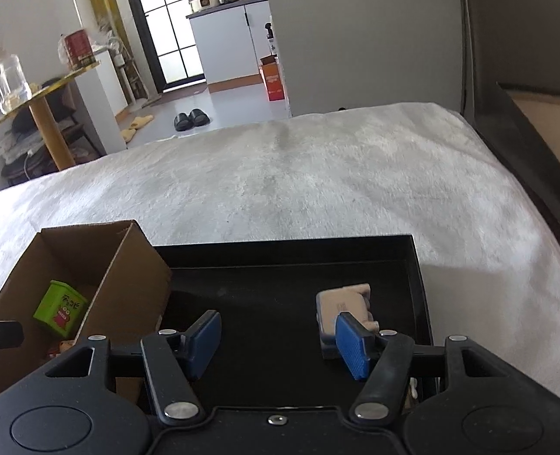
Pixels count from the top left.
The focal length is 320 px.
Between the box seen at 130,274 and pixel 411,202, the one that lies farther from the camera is pixel 411,202.
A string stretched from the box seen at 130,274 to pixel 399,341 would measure 9.3 inches.
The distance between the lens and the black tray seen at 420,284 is 9.8 inches.
